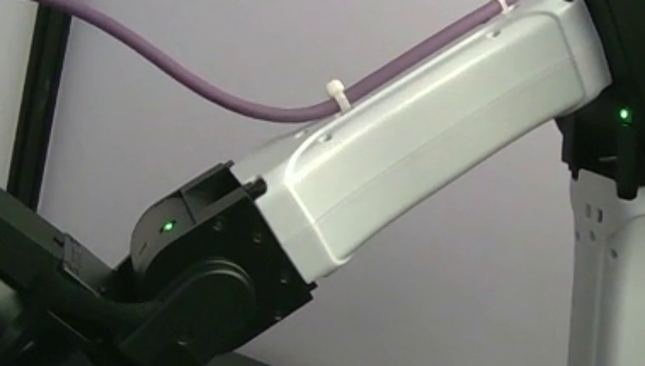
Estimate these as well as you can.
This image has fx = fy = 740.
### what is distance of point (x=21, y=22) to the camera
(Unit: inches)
approx. 36.8 in

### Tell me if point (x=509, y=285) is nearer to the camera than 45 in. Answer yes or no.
yes

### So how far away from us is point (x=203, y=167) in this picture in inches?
approx. 36.2 in

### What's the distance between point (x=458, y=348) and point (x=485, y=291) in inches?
approx. 2.8 in

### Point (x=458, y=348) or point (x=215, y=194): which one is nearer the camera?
point (x=215, y=194)

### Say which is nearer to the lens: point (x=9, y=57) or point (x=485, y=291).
point (x=485, y=291)

